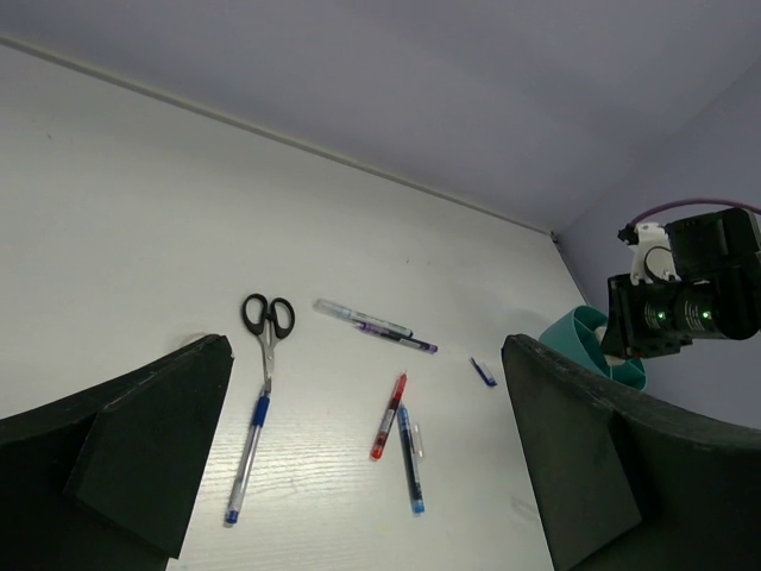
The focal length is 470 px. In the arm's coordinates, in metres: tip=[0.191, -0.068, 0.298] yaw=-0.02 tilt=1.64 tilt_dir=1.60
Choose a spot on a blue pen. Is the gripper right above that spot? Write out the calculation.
Blue pen: pixel (413, 476)
Going straight down, the gripper lands at: (171, 557)
Offset right in the picture ~ 0.210 m
Offset up in the picture ~ 0.102 m
Picture right, in the arm's axes = (cos(yaw), sin(yaw)) = (cos(-0.02), sin(-0.02)) = (1.000, -0.020)
Picture up, in the arm's axes = (-sin(yaw), cos(yaw)) = (0.020, 1.000)
Move = offset right * picture right + offset up * picture up = 0.210 * (1.000, -0.020) + 0.102 * (0.020, 1.000) = (0.212, 0.098) m
New position = tip + move = (0.191, -0.068) + (0.212, 0.098) = (0.403, 0.030) m
Distance to move = sqrt(0.212**2 + 0.098**2) = 0.234 m
Lined up (within 0.02 m)? 0.234 >= 0.02, so no
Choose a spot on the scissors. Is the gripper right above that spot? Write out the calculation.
Scissors: pixel (268, 330)
Going straight down, the gripper lands at: (171, 557)
Offset right in the picture ~ 0.033 m
Offset up in the picture ~ 0.223 m
Picture right, in the arm's axes = (cos(yaw), sin(yaw)) = (cos(-0.02), sin(-0.02)) = (1.000, -0.020)
Picture up, in the arm's axes = (-sin(yaw), cos(yaw)) = (0.020, 1.000)
Move = offset right * picture right + offset up * picture up = 0.033 * (1.000, -0.020) + 0.223 * (0.020, 1.000) = (0.037, 0.222) m
New position = tip + move = (0.191, -0.068) + (0.037, 0.222) = (0.228, 0.154) m
Distance to move = sqrt(0.037**2 + 0.222**2) = 0.225 m
Lined up (within 0.02 m)? 0.225 >= 0.02, so no
